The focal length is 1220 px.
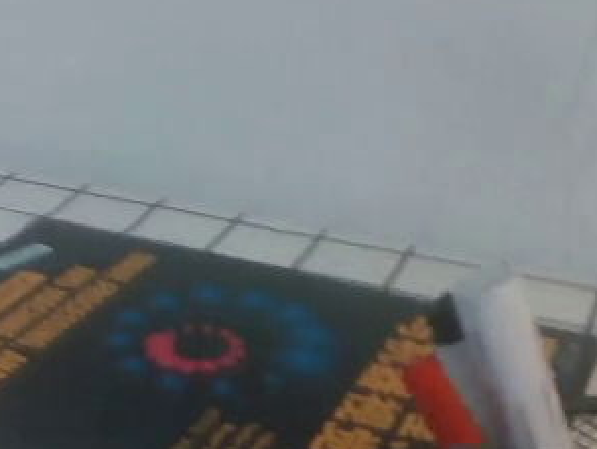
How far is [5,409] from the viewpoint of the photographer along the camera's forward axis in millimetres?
416

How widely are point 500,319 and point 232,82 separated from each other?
408 millimetres

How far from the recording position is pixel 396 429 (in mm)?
414

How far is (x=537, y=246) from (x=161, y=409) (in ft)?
0.852

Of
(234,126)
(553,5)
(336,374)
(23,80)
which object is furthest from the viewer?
(23,80)

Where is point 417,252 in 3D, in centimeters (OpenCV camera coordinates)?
(6.0, 1.5, 62.7)

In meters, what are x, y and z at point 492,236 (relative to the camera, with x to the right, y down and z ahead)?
(0.097, 0.006, 0.621)

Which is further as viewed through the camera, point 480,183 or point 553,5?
point 480,183

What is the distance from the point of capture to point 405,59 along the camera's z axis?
60.5cm

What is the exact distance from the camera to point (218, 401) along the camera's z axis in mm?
426

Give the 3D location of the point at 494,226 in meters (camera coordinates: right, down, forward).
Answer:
(0.098, 0.001, 0.619)

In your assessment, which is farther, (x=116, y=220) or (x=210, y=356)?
(x=116, y=220)

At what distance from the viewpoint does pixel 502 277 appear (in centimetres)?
25.8

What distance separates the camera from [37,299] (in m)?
0.495

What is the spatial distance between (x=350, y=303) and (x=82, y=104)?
25.6cm

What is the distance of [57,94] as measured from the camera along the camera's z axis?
0.694 meters

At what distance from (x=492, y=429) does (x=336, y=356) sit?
0.624 feet

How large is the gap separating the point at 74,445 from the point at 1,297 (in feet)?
0.391

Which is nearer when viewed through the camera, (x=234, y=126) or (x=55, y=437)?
(x=55, y=437)

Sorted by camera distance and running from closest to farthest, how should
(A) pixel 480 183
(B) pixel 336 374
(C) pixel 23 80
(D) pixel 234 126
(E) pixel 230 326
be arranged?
(B) pixel 336 374 → (E) pixel 230 326 → (A) pixel 480 183 → (D) pixel 234 126 → (C) pixel 23 80

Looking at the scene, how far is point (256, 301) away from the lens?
50.3cm

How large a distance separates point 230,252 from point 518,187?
14.6 centimetres

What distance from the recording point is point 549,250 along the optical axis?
613mm
